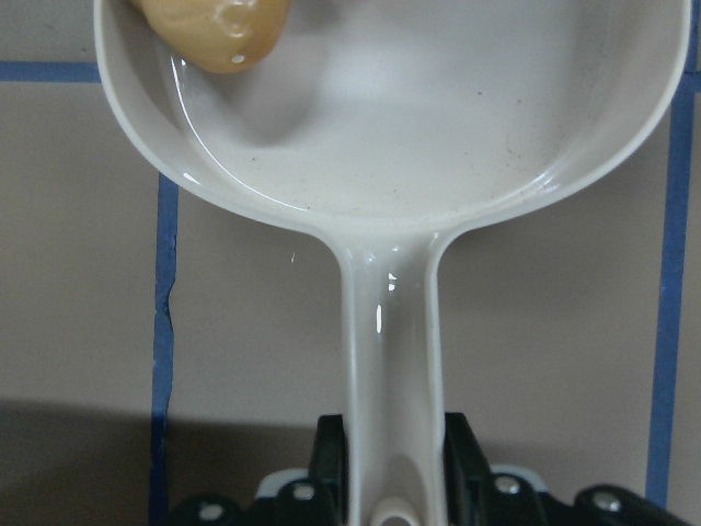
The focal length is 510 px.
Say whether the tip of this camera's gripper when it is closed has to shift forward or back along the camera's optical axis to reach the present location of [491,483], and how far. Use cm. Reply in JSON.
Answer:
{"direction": "back", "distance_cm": 4.5}

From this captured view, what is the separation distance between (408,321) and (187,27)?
13.8cm

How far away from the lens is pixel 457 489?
13.1 centimetres

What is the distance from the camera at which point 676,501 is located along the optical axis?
0.236 meters

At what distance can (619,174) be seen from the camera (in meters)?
0.234

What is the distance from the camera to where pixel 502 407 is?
241 mm

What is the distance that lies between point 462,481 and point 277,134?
169 mm

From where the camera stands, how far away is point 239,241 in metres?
0.249

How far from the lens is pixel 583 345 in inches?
9.38

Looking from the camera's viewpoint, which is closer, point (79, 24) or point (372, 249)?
point (372, 249)

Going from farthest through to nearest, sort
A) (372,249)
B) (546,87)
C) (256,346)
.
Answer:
(256,346)
(546,87)
(372,249)

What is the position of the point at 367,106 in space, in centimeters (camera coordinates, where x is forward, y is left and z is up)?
(23.1, -0.7, 7.1)

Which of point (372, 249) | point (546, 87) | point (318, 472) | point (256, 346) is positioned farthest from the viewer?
point (256, 346)

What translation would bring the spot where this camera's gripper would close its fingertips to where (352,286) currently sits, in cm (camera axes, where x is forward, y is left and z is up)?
(0.6, 1.2, 5.0)

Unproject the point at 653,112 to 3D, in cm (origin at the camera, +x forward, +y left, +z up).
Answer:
(19.0, -11.2, 5.6)

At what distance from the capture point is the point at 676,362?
0.771 feet

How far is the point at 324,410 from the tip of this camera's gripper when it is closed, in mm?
93

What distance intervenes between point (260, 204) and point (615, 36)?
16.7 centimetres

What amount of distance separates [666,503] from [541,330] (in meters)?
0.100

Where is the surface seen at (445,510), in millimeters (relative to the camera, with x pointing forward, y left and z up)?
(137, -25, -67)

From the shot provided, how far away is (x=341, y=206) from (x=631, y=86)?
5.08 inches

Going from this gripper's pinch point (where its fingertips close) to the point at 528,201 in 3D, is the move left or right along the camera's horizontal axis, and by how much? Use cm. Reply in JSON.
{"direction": "right", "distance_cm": 5.6}

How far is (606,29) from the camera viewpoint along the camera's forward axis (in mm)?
217

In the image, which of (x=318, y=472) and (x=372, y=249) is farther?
(x=372, y=249)

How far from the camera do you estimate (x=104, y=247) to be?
0.834 ft

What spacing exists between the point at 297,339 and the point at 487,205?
0.109 meters

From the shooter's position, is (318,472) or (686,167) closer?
(318,472)
